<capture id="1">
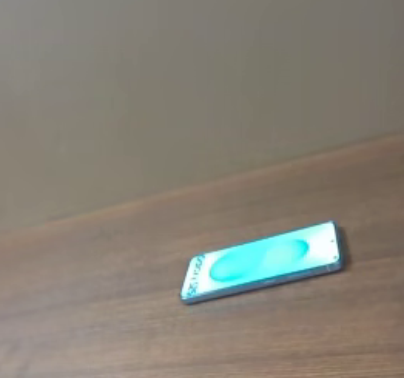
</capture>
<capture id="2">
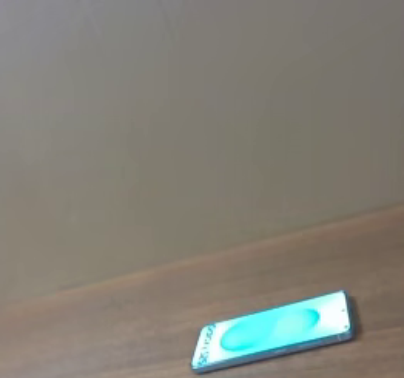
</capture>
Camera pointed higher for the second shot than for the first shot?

Yes.

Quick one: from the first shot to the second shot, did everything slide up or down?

Down.

